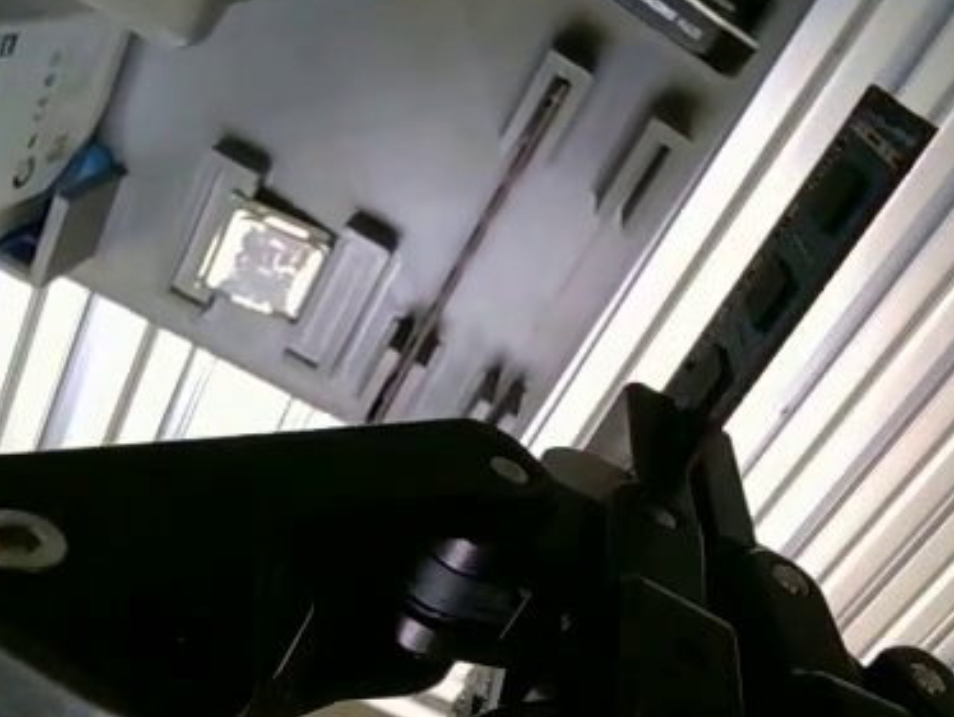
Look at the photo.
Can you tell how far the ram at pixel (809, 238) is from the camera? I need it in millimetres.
139 mm

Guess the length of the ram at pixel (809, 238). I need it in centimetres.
5.0 cm

